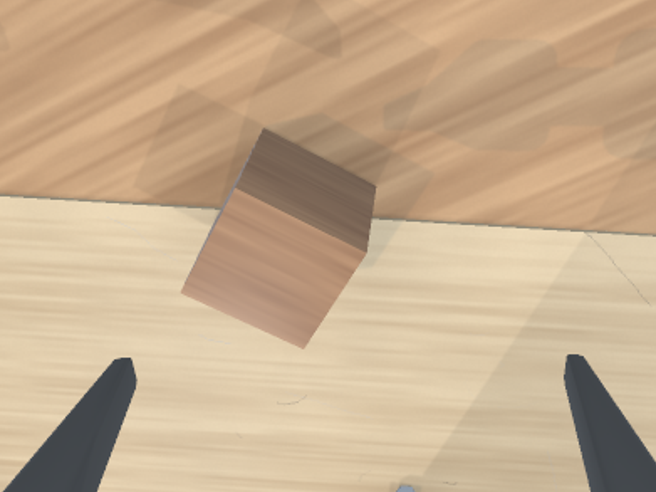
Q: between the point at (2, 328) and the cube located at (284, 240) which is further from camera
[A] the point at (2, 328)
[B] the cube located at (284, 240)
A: A
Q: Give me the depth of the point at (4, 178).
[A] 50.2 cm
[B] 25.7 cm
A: B
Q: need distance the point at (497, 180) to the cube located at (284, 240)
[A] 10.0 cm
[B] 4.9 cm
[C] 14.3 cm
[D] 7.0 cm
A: D
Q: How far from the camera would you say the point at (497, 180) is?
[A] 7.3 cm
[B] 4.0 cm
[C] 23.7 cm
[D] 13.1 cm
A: C
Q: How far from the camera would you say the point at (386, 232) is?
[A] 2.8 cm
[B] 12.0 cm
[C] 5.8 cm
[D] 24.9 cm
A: D
